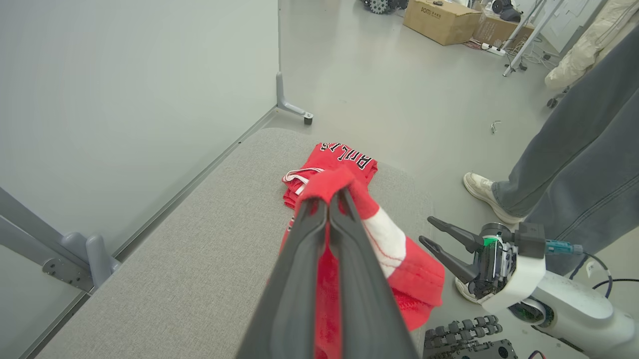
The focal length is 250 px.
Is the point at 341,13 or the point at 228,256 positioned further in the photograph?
the point at 341,13

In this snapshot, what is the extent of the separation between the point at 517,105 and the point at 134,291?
2.326m

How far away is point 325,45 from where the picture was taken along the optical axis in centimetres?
204.0

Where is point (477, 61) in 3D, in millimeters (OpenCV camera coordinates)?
(1487, -1049, 2262)

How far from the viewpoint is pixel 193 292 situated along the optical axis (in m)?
0.369

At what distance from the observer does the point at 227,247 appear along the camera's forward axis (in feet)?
1.439

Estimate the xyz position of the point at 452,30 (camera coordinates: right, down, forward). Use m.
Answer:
(1.252, -1.349, 2.271)

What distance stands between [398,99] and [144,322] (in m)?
1.621

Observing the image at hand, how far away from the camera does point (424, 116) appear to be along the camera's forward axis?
4.846 ft

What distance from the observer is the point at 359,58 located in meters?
1.960

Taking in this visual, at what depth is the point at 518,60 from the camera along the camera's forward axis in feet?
7.041

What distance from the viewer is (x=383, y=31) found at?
250.3 cm

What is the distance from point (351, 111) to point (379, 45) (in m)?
1.192

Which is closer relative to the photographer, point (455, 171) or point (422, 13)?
point (455, 171)

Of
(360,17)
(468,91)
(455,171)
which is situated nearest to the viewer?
(455,171)

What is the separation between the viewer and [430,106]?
1.570 metres

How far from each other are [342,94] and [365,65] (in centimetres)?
52.2

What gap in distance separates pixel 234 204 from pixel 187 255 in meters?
0.129

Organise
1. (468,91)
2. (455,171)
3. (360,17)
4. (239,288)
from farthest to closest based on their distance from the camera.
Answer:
1. (360,17)
2. (468,91)
3. (455,171)
4. (239,288)

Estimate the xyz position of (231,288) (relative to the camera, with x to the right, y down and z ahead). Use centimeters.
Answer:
(-14.3, 18.9, 38.7)

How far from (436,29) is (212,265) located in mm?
2811

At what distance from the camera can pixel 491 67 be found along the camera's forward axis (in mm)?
2215

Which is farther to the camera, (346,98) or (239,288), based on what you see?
(346,98)
